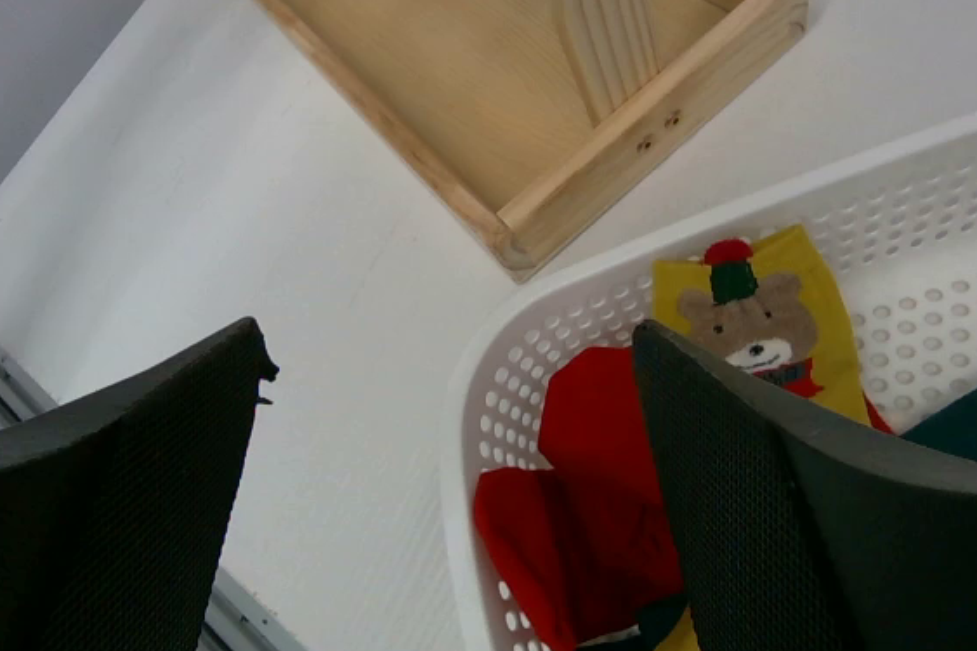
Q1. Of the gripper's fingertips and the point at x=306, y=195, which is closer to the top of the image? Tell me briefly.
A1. The point at x=306, y=195 is closer to the top edge than the gripper's fingertips.

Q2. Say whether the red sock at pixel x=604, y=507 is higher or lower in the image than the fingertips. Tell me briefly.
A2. The red sock at pixel x=604, y=507 is lower in the image.

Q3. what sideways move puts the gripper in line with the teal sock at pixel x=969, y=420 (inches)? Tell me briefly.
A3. Something like 8.1 in right.

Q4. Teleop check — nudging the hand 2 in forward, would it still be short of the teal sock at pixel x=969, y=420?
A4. no

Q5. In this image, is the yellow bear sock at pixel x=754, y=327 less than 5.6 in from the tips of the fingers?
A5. no

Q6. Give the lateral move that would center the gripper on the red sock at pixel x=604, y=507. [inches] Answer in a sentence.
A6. It comes to 2.8 in right.

